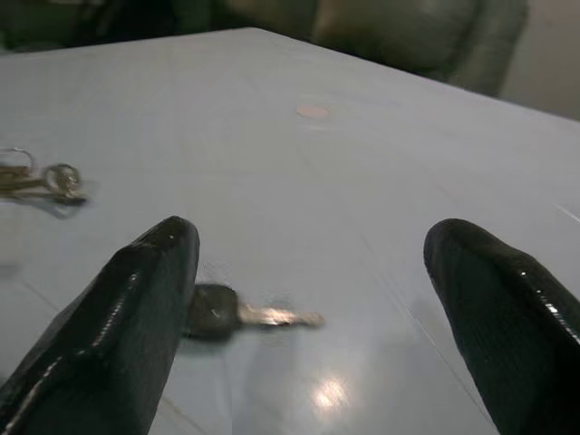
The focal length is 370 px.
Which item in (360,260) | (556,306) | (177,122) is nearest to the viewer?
(556,306)

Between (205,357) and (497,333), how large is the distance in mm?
122

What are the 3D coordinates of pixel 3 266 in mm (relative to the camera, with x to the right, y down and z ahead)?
(-145, 28, 184)

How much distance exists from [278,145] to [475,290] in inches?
11.27

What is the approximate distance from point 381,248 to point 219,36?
66.8cm

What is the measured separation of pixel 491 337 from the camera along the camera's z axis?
0.074 meters

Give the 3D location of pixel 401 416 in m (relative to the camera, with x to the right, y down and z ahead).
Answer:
(0.045, 0.082, 0.144)

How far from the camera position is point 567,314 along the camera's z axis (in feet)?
0.196

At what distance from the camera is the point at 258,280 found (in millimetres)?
199

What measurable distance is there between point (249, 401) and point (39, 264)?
0.429 ft

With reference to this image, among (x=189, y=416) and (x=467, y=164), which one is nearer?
(x=189, y=416)

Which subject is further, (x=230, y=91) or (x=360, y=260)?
(x=230, y=91)

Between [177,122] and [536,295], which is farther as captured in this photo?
[177,122]

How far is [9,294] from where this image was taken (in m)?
0.170

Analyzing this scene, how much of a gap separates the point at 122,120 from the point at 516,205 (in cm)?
36.5

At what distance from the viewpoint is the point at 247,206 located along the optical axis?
25.6 cm

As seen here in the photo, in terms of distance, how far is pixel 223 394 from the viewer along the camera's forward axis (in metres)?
0.145

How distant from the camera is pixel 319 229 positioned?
245 millimetres

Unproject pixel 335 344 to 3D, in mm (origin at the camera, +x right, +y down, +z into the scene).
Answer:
(22, 62, 171)

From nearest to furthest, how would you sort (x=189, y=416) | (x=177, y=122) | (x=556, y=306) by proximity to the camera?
1. (x=556, y=306)
2. (x=189, y=416)
3. (x=177, y=122)

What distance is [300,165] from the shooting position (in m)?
0.321

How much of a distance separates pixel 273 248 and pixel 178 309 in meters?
0.139

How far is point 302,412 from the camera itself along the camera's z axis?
5.64 inches
